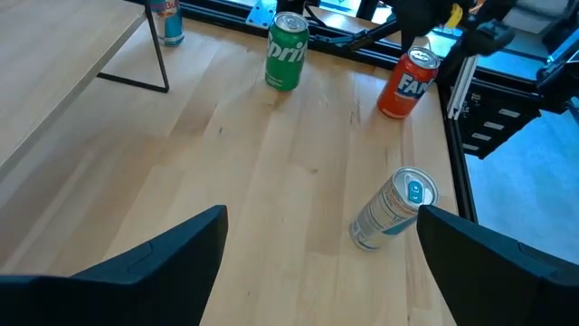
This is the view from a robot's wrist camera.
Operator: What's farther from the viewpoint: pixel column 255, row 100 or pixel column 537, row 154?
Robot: Pixel column 537, row 154.
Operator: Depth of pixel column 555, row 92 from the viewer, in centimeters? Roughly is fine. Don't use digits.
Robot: Sixty-three centimetres.
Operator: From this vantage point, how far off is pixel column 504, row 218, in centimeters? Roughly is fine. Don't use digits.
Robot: One hundred fifty-two centimetres.
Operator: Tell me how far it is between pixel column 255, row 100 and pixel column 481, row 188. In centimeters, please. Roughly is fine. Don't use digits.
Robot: One hundred fifty-seven centimetres.
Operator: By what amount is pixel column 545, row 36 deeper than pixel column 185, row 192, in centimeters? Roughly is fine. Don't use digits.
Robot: Two hundred twenty centimetres.
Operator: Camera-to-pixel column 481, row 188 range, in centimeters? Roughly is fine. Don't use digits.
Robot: One hundred sixty centimetres.
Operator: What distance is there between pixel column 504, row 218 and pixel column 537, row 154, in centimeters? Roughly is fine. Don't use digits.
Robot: Sixty-six centimetres.
